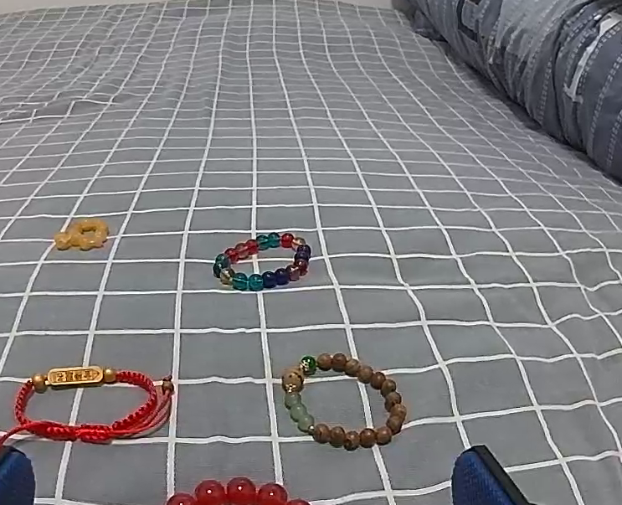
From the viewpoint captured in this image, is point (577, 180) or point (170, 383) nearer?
point (170, 383)

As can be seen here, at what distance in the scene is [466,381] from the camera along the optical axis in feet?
0.893

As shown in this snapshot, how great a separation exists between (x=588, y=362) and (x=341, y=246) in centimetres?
19.0

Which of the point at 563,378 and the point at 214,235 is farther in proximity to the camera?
the point at 214,235

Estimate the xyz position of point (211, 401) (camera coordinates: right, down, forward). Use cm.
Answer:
(-4.8, 7.3, 24.3)

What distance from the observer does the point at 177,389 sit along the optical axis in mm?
245

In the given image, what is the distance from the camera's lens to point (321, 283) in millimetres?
333

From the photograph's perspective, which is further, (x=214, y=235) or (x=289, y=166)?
(x=289, y=166)

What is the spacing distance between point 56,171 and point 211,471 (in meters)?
0.372

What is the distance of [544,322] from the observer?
0.322 m

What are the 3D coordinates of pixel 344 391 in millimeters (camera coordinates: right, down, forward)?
(18, 71, 260)

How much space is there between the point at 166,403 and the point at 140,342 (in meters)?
0.047

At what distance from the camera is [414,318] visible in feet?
1.026

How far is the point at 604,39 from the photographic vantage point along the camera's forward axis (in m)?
0.541

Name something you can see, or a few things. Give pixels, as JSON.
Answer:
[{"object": "wooden bead bracelet", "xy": [343, 400]}, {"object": "multicolour bead bracelet", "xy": [262, 260]}]

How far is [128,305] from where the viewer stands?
0.293 m

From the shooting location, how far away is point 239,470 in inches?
8.43

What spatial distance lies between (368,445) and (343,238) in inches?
7.08
